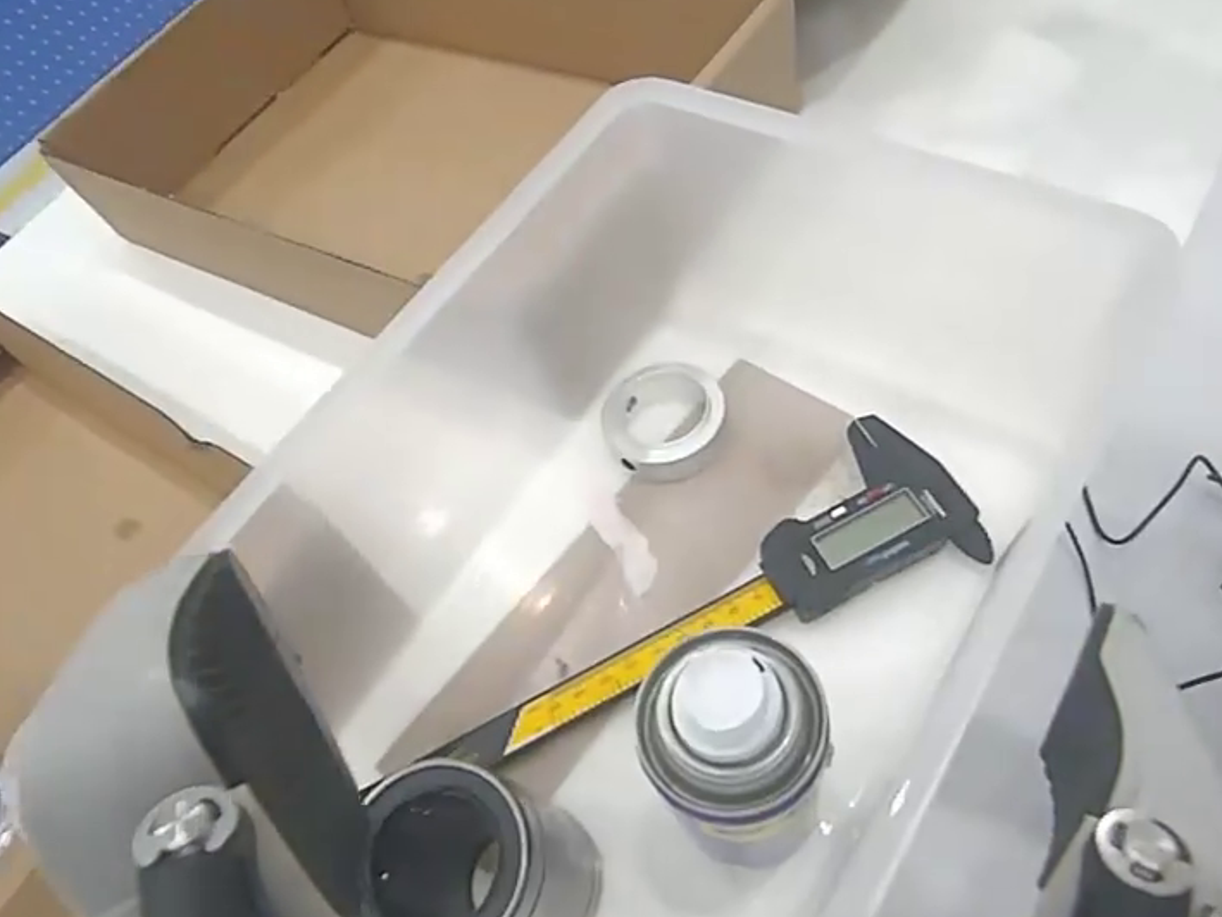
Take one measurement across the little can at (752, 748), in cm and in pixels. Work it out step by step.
Actual size ≈ 4.1 cm
Endpoints: (638, 748), (831, 748)
Apparent size = 831 − 638 = 193 px
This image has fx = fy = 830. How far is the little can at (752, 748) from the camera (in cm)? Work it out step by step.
Distance = focal length × actual size / apparent size = 830 × 4.1 / 193 = 17.6 cm
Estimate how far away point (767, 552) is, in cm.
29.1
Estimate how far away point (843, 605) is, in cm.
29.2
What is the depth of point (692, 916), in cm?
25.4
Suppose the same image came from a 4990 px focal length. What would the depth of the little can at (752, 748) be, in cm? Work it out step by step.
Distance = focal length × actual size / apparent size = 4990 × 4.1 / 193 = 106.0 cm
